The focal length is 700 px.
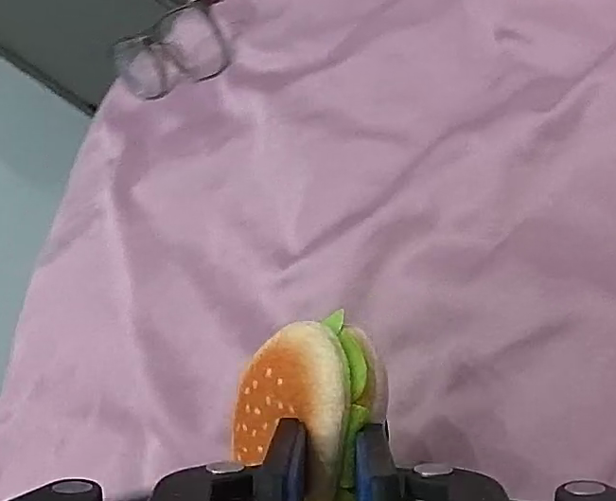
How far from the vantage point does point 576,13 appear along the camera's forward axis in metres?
0.232

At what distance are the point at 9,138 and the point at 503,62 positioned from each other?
56.63 inches

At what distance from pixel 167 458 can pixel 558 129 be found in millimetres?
203

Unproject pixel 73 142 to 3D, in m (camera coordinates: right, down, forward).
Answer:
(-0.552, -0.254, 1.590)

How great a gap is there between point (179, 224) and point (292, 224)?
0.090 meters

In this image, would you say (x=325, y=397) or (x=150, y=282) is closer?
(x=325, y=397)

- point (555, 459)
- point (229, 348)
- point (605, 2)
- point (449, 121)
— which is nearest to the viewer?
point (555, 459)

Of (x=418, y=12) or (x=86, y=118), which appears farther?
(x=86, y=118)

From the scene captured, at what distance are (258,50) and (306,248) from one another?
0.522 ft

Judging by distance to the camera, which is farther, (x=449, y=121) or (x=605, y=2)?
(x=449, y=121)

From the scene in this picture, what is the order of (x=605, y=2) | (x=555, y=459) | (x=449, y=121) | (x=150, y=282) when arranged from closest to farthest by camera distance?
(x=555, y=459) → (x=605, y=2) → (x=449, y=121) → (x=150, y=282)

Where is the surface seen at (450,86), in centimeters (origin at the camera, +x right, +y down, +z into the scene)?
(5.5, -6.3, 26.5)

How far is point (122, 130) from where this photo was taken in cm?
50.0

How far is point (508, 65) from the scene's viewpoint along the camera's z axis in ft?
0.813

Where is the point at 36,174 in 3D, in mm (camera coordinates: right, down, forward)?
(-611, -172, 1509)

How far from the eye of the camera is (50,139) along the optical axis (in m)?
1.547

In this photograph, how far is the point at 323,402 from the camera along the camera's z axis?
0.141 metres

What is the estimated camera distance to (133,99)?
50.8cm

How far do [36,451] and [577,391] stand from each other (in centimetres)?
32.8

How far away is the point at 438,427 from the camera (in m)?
0.198

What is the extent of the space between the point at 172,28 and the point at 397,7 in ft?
0.674

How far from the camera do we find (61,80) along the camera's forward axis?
1549 mm

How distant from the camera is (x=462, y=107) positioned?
0.257m
